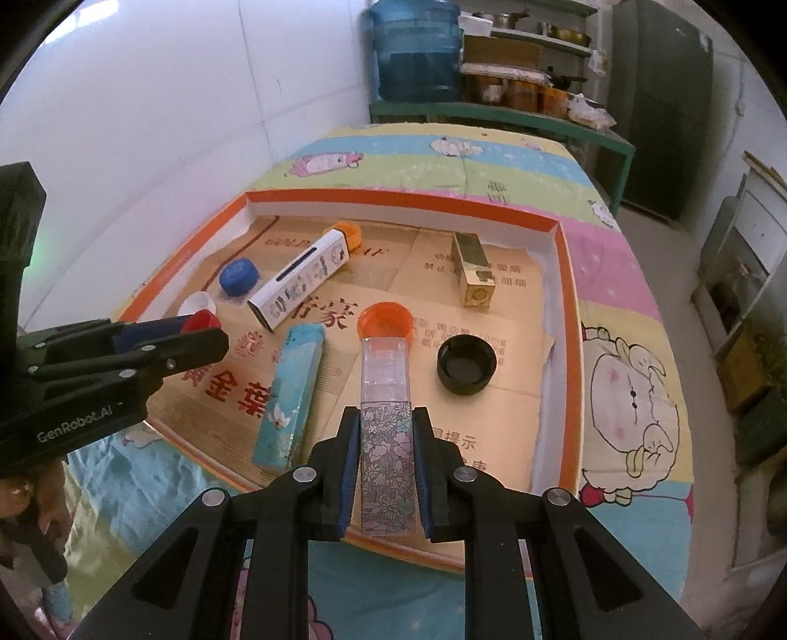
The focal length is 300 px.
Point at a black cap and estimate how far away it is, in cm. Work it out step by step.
Location: (465, 366)
Opposite edges: (467, 334), (467, 396)
Span in pixels = 396 - 334 = 62 px
Real span: about 3.2 cm
Depth = focal length * real span / span in pixels = 300 * 3.2 / 62 = 15.5 cm
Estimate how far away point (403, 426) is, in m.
0.109
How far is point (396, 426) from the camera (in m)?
0.109
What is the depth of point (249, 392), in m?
0.157
